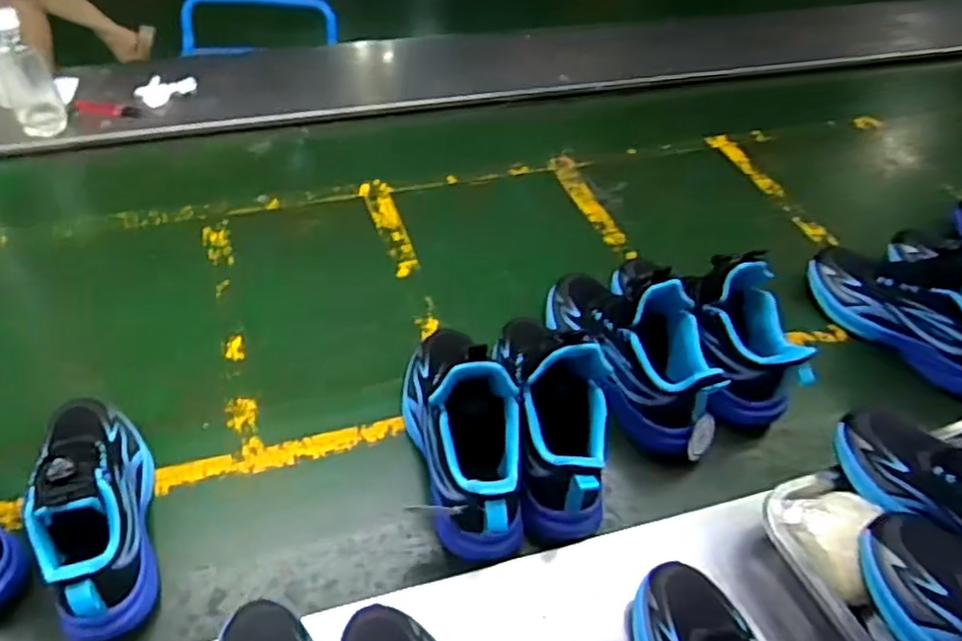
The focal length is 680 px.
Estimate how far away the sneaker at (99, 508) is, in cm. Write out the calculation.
Opposite edges: (83, 398), (93, 640)
Actual size across the view ≈ 21.5 cm
Size in the image = √((93 - 83)² + (640 - 398)²) = 242 px
Distance = focal length · actual size / size in the image = 680 · 21.5 / 242 = 60.4 cm
